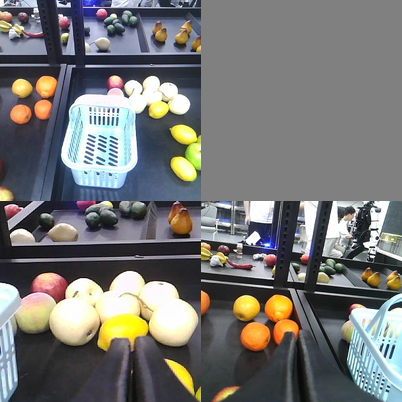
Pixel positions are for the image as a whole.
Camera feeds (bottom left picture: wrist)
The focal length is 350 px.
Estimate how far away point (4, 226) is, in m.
0.887
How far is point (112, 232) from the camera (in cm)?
125.5
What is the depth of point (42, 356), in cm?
59.8
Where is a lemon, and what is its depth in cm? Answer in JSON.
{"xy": [122, 328], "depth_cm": 57.0}
